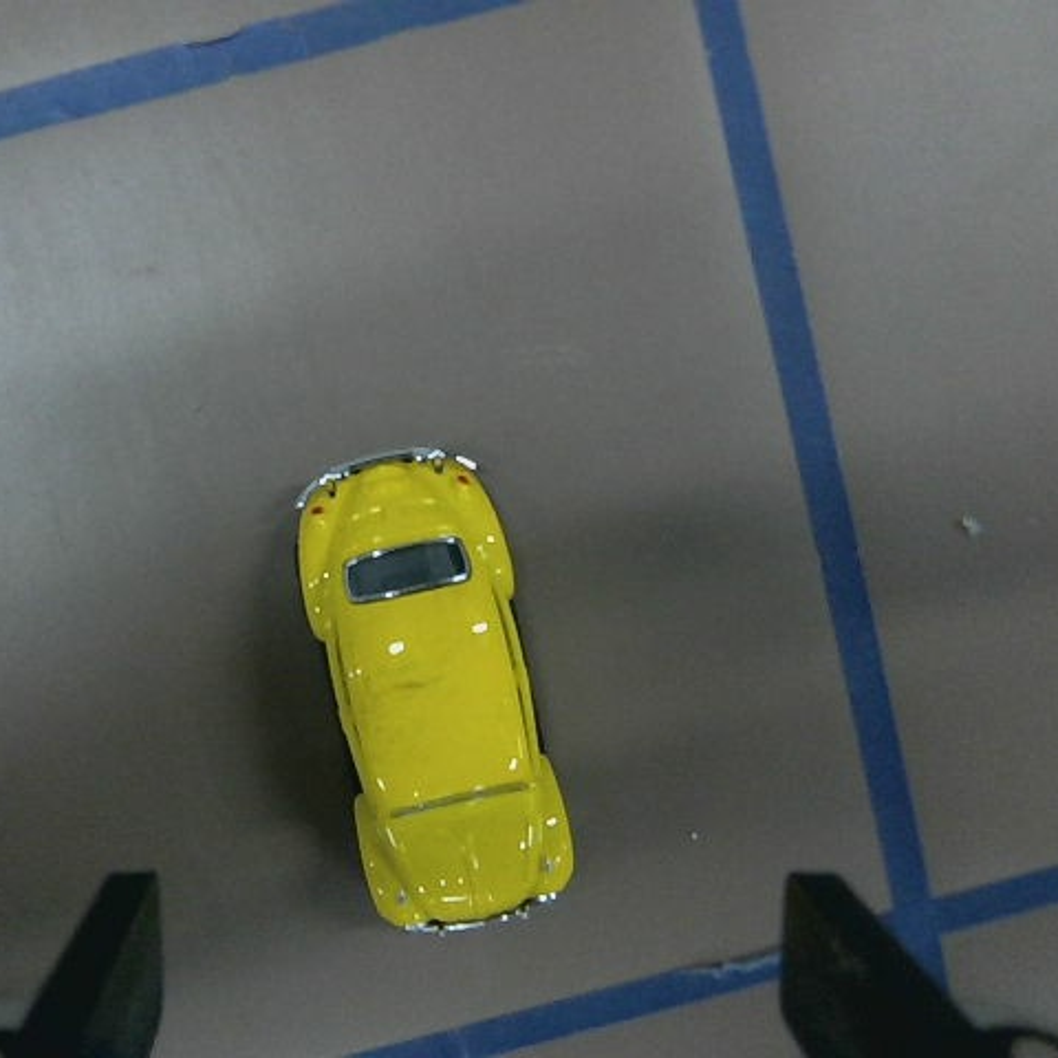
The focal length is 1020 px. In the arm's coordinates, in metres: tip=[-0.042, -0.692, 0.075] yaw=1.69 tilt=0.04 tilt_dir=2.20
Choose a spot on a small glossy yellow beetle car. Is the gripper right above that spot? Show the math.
Small glossy yellow beetle car: at (404, 552)
Where the gripper would land: (434, 782)
Error right in the picture ≈ -0.005 m
Error up in the picture ≈ 0.048 m
Picture right, in the arm's axes = (cos(yaw), sin(yaw)) = (cos(1.69), sin(1.69)) = (-0.119, 0.993)
Picture up, in the arm's axes = (-sin(yaw), cos(yaw)) = (-0.993, -0.119)
Move = error right * picture right + error up * picture up = -0.005 * (-0.119, 0.993) + 0.048 * (-0.993, -0.119) = (-0.047, -0.011) m
New position = tip + move = (-0.042, -0.692) + (-0.047, -0.011) = (-0.089, -0.703) m
Distance to move = sqrt((-0.047)^2 + (-0.011)^2) = 0.048 m
Lined up (within 0.02 m)? 0.048 >= 0.02, so no
